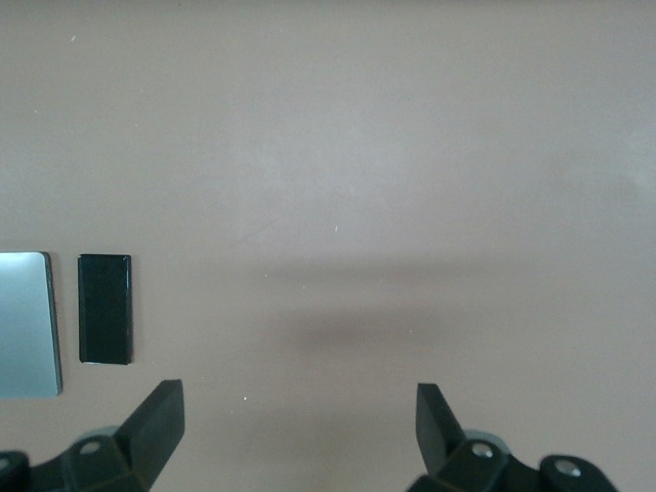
**Question:** does the surface at 390,59 exceed 100 centimetres in distance from the camera
(Y/N)
**Answer:** N.

**Question:** How far back from the lens is the surface at 140,88? Use a full sentence.
**Answer:** The surface at 140,88 lies at roughly 53.2 centimetres from the camera.

**Question:** camera to the surface at 268,134 distance pls
Use a full sentence.
**Answer:** The camera is separated from the surface at 268,134 by 53.5 centimetres.

**Question:** How much distance separates the camera from the surface at 541,405? Use a full sentence.
**Answer:** The surface at 541,405 sits 56.3 centimetres from the camera.

**Question:** Let me know the depth of the surface at 560,66. Use a full sentence.
**Answer:** The distance from the camera to the surface at 560,66 is 51.8 centimetres.

**Question:** distance from camera to the surface at 23,109? Use a full sentence.
**Answer:** As far as I can tell, the surface at 23,109 is 53.7 centimetres from the camera.

